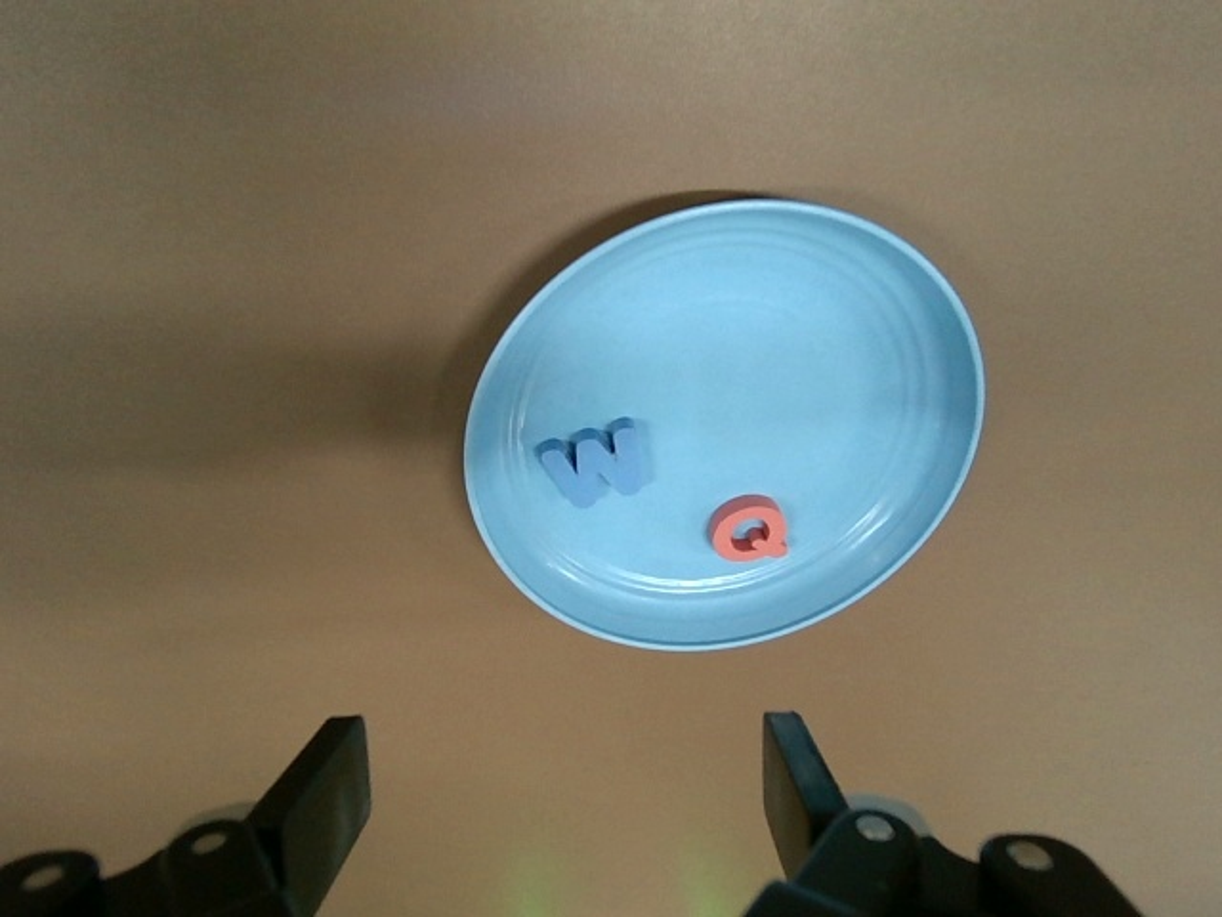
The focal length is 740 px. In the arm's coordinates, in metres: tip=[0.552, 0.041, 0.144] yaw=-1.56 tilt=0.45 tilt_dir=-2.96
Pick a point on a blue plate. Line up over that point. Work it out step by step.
Blue plate: at (726, 426)
Where the gripper would land: (551, 419)
Error right in the picture ≈ 0.069 m
Error up in the picture ≈ -0.008 m
Picture right, in the arm's axes = (cos(yaw), sin(yaw)) = (cos(-1.56), sin(-1.56)) = (0.011, -1.000)
Picture up, in the arm's axes = (-sin(yaw), cos(yaw)) = (1.000, 0.011)
Move = error right * picture right + error up * picture up = 0.069 * (0.011, -1.000) + (-0.008) * (1.000, 0.011) = (-0.007, -0.069) m
New position = tip + move = (0.552, 0.041) + (-0.007, -0.069) = (0.545, -0.028) m
Length of the move = sqrt((-0.007)^2 + (-0.069)^2) = 0.069 m
Already lined up (within 0.02 m)? 0.069 >= 0.02, so no
